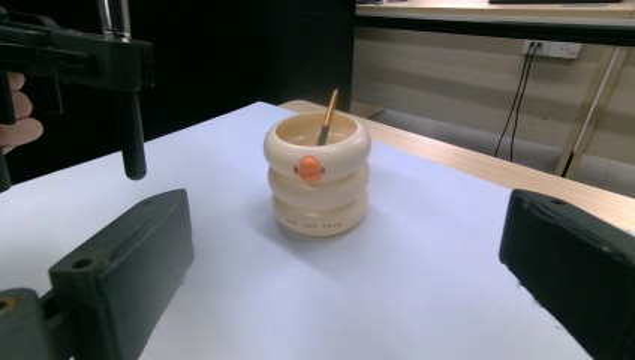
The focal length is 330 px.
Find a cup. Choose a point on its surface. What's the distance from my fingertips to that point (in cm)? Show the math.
Where the fingertips would meet: pixel (343, 198), depth ≈ 11.2 cm
Cup: pixel (318, 176), depth ≈ 27.2 cm
Forward = object depth − fingertip depth = 27.2 − 11.2 = 16.0 cm
Right of the fingertips ≈ -0.8 cm
Down from the fingertips ≈ -0.9 cm
Total distance = √(forward² + right² + down²) = √(16.0² + (-0.8)² + (-0.9)²) = 16.0 cm
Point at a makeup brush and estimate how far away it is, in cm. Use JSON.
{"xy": [334, 98], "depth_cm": 33.1}
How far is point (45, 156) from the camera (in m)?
0.793
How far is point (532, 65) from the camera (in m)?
1.198
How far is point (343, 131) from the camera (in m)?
0.331
